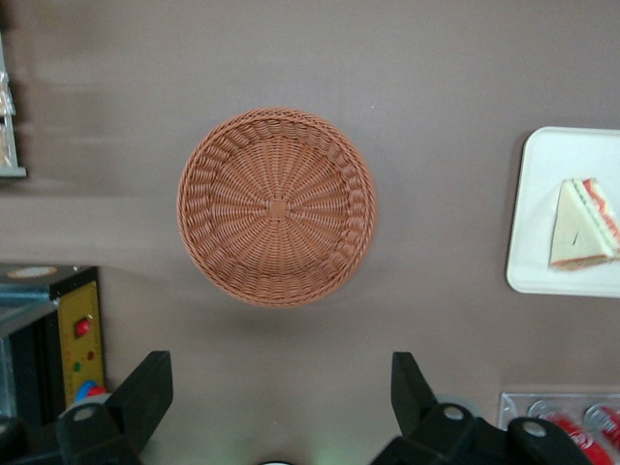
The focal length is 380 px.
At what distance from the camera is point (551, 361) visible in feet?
2.123

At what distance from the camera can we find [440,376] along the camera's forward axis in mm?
651

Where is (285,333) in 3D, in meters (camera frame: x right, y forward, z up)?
(-0.046, 0.639, -0.164)

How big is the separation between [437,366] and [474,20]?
0.555 metres

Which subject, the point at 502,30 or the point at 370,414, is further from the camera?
the point at 370,414

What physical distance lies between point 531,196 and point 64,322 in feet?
2.407

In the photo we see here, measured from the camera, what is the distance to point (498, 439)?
0.100m

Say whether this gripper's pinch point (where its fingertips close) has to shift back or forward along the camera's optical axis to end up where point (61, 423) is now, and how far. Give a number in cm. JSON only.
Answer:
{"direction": "back", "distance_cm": 6.3}

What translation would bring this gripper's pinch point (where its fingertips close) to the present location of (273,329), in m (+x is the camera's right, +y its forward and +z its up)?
(-0.054, 0.474, -0.104)

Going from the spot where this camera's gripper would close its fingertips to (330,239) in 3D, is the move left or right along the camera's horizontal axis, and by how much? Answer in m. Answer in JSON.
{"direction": "right", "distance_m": 0.041}

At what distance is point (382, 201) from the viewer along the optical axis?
1.973ft

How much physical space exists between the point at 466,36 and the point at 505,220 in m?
0.290

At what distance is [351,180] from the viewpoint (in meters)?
0.566

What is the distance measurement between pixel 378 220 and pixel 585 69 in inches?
15.17

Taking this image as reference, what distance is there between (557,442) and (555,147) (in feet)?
2.032

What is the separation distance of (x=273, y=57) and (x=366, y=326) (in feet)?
1.492

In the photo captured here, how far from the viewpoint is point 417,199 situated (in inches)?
23.65

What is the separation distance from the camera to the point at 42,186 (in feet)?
1.965

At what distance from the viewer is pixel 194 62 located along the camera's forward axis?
56.7cm

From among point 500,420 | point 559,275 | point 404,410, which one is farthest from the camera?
point 500,420

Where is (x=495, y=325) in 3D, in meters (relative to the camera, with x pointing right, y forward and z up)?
(0.311, 0.636, -0.149)

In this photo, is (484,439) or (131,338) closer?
(484,439)

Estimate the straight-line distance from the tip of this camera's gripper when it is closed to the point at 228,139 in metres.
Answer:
0.445

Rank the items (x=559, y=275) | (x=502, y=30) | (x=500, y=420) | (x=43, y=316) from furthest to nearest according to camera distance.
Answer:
(x=500, y=420), (x=559, y=275), (x=502, y=30), (x=43, y=316)

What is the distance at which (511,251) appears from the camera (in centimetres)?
61.2

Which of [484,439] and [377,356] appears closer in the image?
[484,439]

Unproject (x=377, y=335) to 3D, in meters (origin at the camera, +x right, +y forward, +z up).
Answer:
(0.110, 0.639, -0.167)
